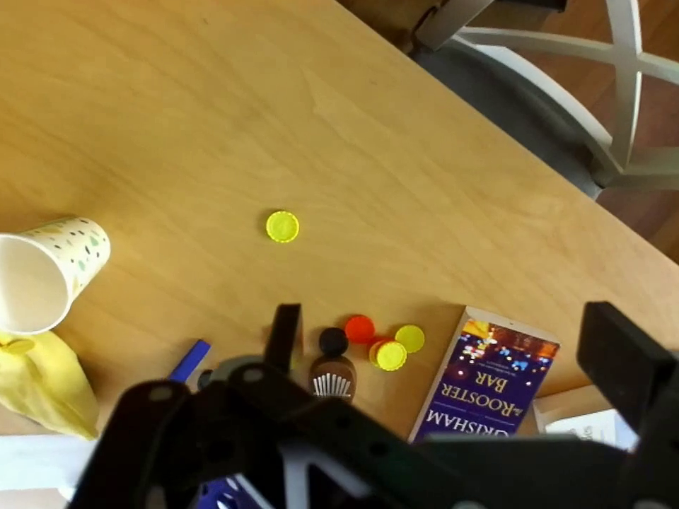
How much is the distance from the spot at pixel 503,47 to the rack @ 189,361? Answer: 51.6cm
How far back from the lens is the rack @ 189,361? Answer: 55.5cm
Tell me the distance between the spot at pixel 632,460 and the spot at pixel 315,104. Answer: 44.3cm
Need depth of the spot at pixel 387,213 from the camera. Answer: 51.0cm
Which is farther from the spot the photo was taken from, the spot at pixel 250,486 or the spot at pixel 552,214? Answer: the spot at pixel 552,214
